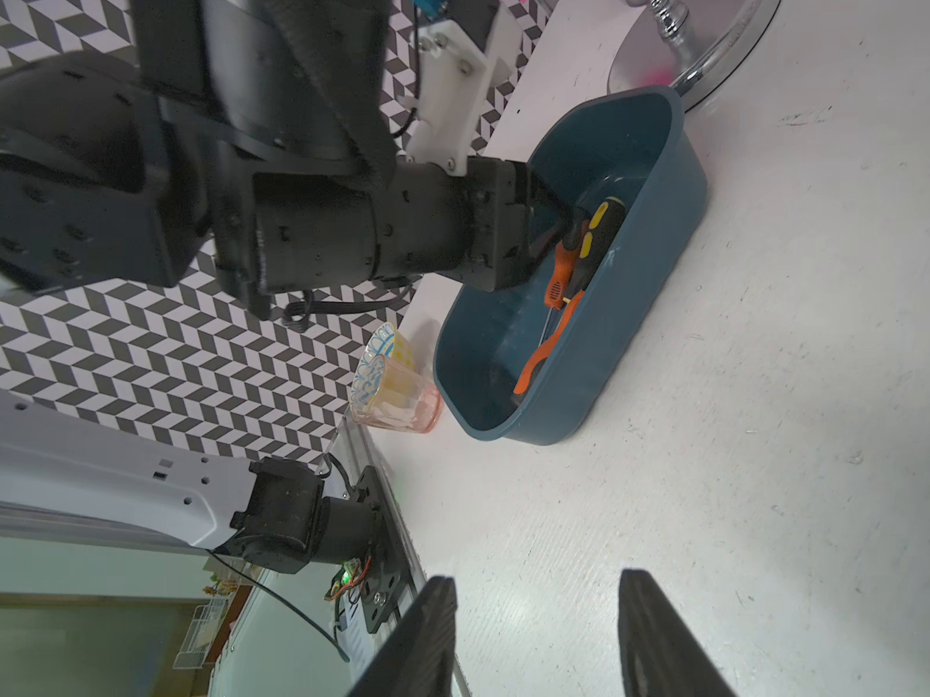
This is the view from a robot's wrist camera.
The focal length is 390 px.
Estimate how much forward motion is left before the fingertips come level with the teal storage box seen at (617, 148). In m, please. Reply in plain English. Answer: Ignoring sideways offset, the teal storage box seen at (617, 148) is ahead of the fingertips along the approach axis by 0.291 m.
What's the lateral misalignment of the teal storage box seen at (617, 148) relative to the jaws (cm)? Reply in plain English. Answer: The lateral move that lines the hand up with the teal storage box seen at (617, 148) is 7.9 cm to the right.
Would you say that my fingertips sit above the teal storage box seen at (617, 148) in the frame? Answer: No.
